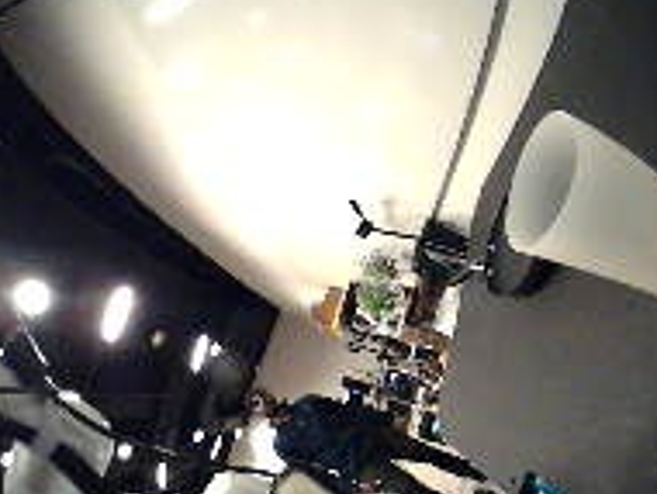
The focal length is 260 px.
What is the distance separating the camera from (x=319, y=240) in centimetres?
205.5

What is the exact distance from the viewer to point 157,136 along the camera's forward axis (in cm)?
141.5

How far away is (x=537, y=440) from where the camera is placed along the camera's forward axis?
0.726 feet

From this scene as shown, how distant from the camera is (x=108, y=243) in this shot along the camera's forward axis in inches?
106.16

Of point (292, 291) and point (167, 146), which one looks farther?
point (292, 291)

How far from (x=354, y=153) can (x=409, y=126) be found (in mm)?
290

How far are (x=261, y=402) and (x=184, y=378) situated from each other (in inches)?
115.80

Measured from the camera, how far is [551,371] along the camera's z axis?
10.24 inches

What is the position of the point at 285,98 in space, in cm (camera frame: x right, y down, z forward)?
(-16.9, -57.1, 95.9)

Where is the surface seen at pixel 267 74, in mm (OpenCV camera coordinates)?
(-222, -626, 871)

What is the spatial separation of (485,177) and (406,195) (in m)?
0.388

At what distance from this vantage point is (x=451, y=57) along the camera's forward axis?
608 millimetres

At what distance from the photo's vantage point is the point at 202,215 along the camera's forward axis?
7.933 ft

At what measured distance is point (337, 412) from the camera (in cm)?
169.4

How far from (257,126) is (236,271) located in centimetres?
348.1

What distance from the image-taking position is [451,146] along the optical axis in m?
0.898

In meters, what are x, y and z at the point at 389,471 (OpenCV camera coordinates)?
(0.386, 1.490, 1.375)

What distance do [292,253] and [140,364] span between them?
9.643 ft

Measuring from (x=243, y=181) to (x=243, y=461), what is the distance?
264.73 inches

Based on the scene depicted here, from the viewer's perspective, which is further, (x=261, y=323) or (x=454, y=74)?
(x=261, y=323)

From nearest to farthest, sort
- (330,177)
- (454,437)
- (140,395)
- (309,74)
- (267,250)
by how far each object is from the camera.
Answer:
(454,437)
(309,74)
(330,177)
(267,250)
(140,395)

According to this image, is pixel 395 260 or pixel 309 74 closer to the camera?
pixel 309 74

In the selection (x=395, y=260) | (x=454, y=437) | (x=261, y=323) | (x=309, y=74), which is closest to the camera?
(x=454, y=437)
